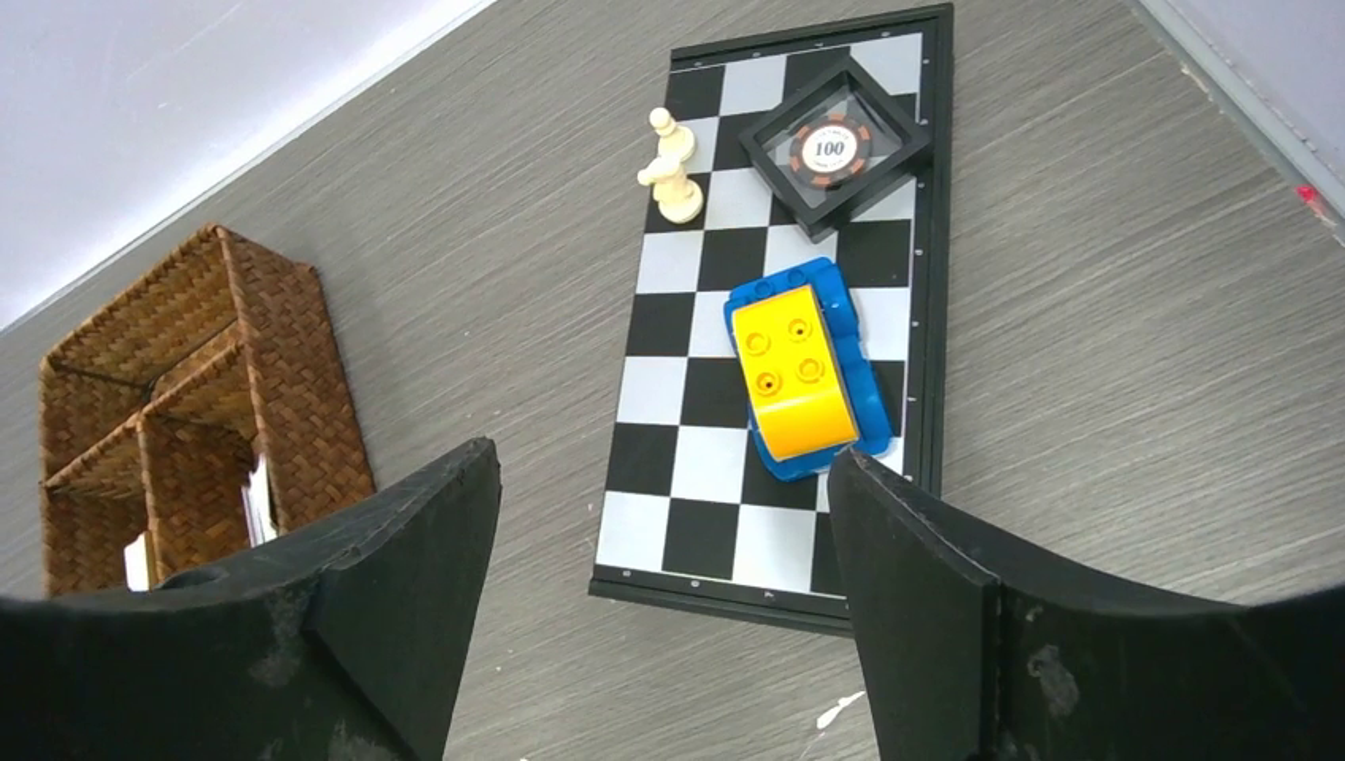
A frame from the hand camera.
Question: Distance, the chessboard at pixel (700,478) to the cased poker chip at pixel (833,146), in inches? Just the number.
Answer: 7.0

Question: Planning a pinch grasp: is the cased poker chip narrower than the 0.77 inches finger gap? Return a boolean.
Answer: False

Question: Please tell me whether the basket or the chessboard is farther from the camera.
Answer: basket

